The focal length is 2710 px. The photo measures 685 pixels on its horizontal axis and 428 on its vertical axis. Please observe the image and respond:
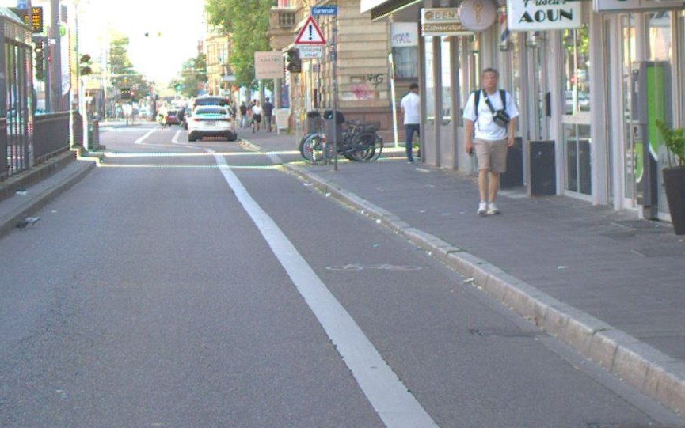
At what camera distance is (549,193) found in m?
34.2

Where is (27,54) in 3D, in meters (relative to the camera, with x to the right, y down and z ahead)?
(-4.91, -2.48, 42.15)

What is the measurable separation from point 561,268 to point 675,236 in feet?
11.0

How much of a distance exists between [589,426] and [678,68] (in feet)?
54.5

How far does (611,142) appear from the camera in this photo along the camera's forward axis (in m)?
36.5

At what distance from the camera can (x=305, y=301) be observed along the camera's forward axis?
64.9ft

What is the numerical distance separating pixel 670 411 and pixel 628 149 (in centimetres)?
1961

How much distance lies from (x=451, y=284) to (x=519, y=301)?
180 centimetres

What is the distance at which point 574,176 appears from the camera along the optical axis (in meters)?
36.5

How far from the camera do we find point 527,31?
3964 centimetres

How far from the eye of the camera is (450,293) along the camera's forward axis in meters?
20.9

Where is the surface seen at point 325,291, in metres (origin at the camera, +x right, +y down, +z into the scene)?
(-0.13, 0.59, 20.90)

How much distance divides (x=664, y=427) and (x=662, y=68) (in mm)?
16768

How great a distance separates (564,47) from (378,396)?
24337 mm

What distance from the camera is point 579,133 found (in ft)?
119

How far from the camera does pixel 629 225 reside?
87.6ft

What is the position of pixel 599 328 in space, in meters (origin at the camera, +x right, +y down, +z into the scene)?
(1.66, 0.74, 17.77)

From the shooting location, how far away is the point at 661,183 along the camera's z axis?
30245 mm
